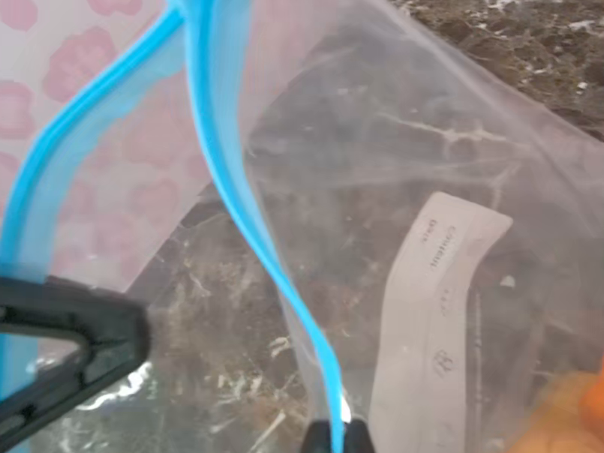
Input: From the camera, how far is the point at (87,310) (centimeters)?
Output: 13.3
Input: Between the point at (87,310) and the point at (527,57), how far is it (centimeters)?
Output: 44.1
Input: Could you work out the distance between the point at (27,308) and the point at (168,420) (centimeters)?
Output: 39.3
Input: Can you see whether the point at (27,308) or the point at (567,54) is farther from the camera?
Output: point at (567,54)
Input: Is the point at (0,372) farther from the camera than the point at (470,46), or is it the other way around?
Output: point at (470,46)
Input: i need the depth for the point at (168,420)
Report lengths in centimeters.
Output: 49.0
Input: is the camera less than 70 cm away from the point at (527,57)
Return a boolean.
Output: true
